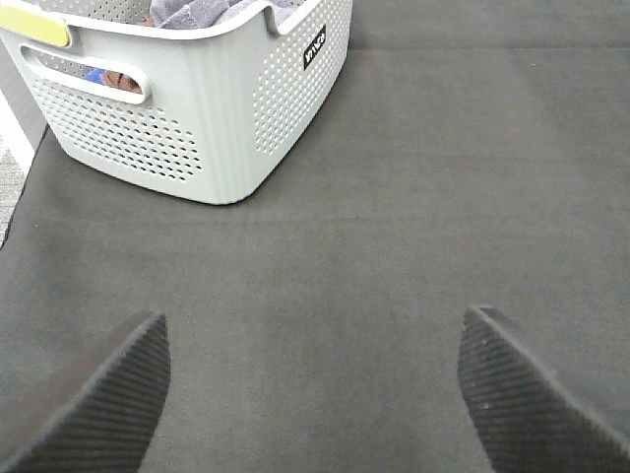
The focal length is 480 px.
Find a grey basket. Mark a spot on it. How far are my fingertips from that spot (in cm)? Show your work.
Where the fingertips would meet: at (312, 342), depth ≈ 12.1 cm
Grey basket: at (207, 139), depth ≈ 41.0 cm
Ahead = object depth − fingertip depth = 41.0 − 12.1 = 28.9 cm
Right of the fingertips ≈ -8.9 cm
Down from the fingertips ≈ -9.5 cm
Distance = √(ahead² + right² + down²) = √(28.9² + (-8.9)² + (-9.5)²) = 31.7 cm
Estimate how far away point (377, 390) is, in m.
0.365
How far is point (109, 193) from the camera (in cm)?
49.8
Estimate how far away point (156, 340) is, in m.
0.109
